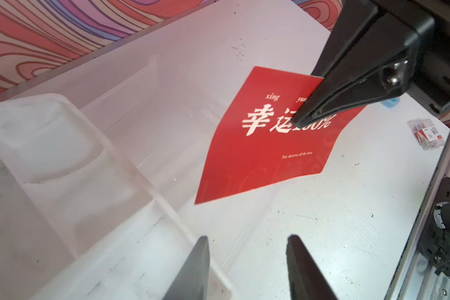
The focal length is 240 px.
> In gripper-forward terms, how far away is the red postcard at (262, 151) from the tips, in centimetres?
8.7 centimetres.
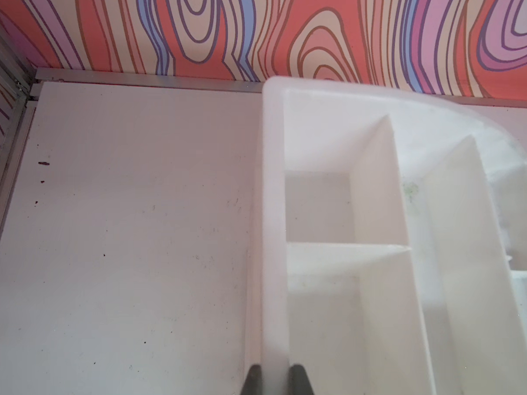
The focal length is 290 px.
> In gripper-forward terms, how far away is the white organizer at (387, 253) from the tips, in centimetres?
6.7 centimetres.
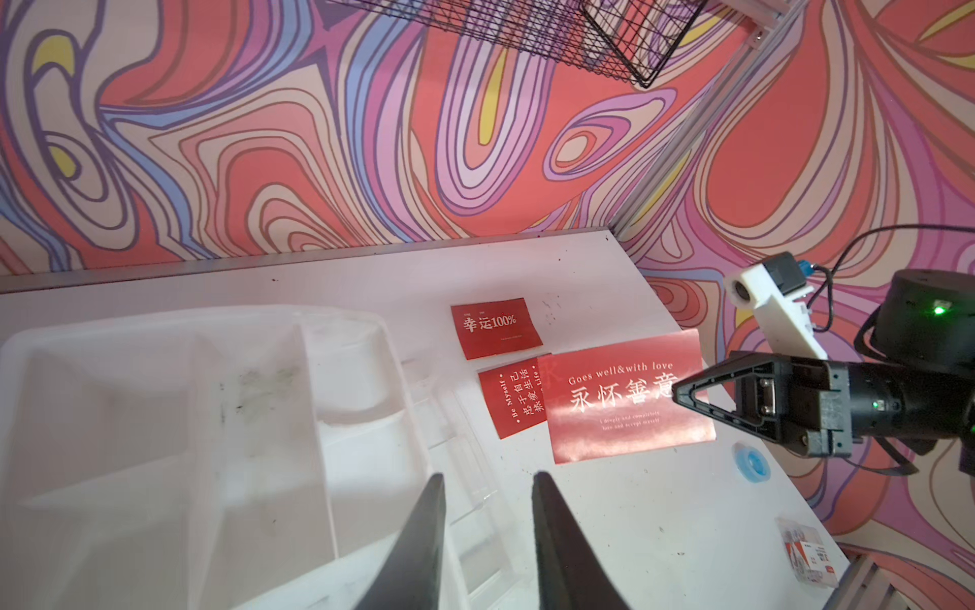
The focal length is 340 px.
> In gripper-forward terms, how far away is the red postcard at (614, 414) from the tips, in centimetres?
17.8 centimetres.
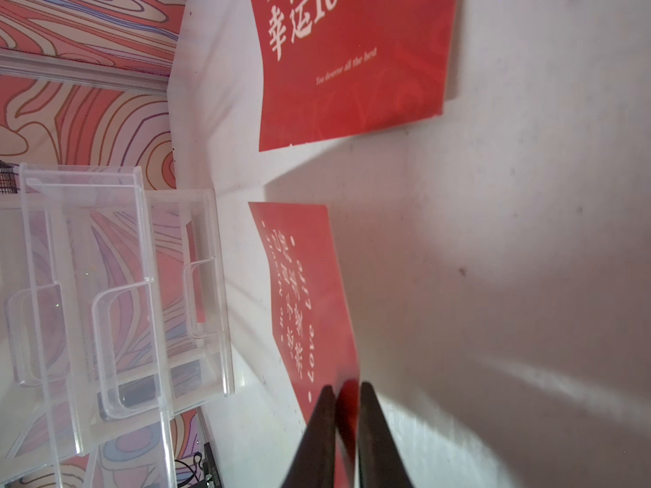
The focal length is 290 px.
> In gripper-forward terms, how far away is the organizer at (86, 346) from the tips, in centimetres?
13.6 centimetres.
